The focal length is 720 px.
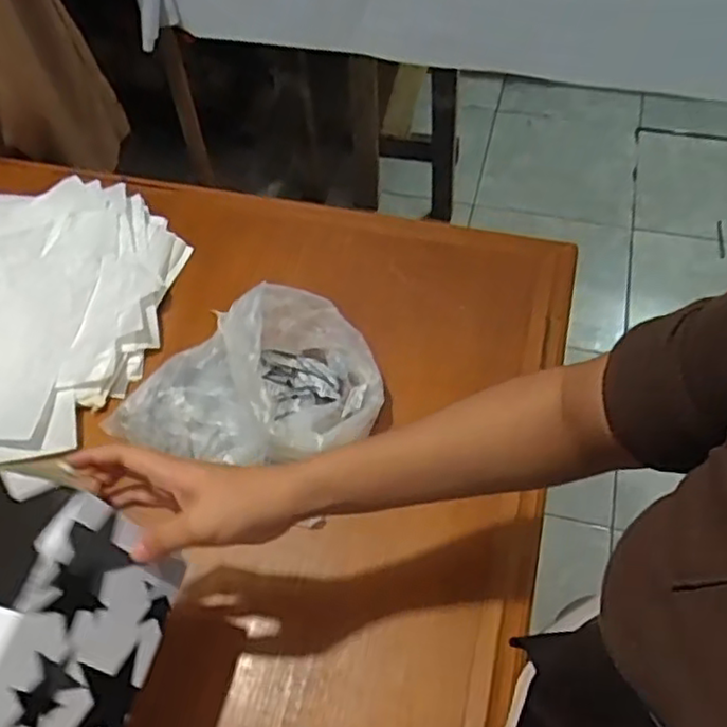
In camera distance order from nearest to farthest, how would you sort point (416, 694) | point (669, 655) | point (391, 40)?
point (669, 655)
point (416, 694)
point (391, 40)

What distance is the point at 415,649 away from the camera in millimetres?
563

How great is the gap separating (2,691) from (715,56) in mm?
1099

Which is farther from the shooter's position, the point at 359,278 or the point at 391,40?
the point at 391,40

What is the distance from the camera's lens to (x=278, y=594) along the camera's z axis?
0.592m

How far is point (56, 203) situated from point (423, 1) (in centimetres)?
52.1

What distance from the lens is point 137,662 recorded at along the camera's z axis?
0.452m

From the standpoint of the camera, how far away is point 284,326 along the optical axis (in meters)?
0.657

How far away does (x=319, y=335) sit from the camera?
2.187 ft

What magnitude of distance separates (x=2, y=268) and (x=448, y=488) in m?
0.572

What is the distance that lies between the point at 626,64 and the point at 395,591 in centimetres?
81.4

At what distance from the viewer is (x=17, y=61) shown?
832 millimetres

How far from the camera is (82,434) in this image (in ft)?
2.223

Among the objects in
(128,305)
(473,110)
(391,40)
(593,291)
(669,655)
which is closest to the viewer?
(669,655)

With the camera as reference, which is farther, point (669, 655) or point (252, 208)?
point (252, 208)

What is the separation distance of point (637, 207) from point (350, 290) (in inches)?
44.88

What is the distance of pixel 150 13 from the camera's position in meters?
1.032

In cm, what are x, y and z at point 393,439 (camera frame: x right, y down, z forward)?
(1.9, 4.9, 46.2)

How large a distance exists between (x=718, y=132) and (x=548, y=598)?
120.5cm

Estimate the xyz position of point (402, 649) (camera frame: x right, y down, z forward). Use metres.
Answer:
(0.030, 0.221, 0.564)

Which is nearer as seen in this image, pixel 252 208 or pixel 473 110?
pixel 252 208

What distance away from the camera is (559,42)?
95.5cm

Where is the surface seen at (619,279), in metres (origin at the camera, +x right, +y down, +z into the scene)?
(0.582, -0.191, 1.635)
